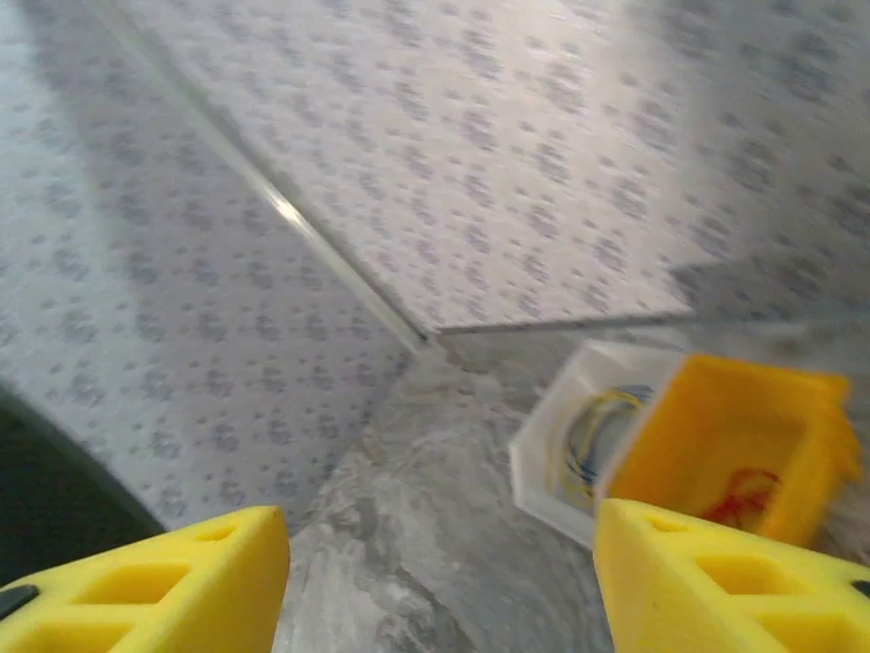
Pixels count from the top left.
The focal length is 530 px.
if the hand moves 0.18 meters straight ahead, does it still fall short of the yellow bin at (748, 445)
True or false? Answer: True.
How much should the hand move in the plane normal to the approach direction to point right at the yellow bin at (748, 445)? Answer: Right by 0.261 meters; down by 0.206 meters.
